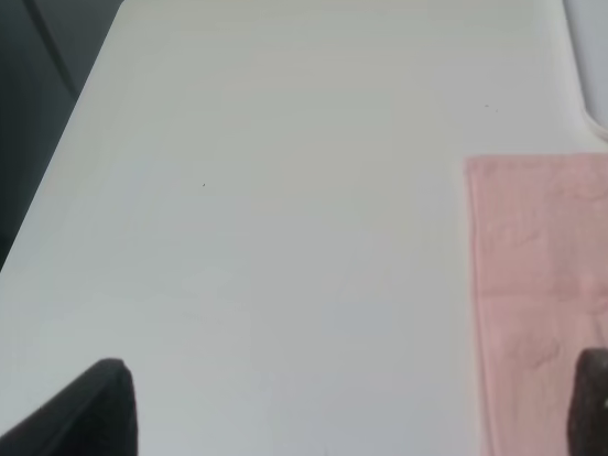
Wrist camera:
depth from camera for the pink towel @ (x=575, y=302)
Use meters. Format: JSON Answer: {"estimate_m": 0.363}
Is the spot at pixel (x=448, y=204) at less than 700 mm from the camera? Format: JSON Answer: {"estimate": true}
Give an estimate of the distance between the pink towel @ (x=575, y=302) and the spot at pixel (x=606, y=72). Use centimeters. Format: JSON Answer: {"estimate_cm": 19.7}
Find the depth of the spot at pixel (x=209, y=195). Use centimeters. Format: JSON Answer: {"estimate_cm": 43.6}
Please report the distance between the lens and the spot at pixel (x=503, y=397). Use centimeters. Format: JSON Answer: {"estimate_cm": 33.5}
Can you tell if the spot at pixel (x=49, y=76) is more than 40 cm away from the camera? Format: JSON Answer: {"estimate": true}
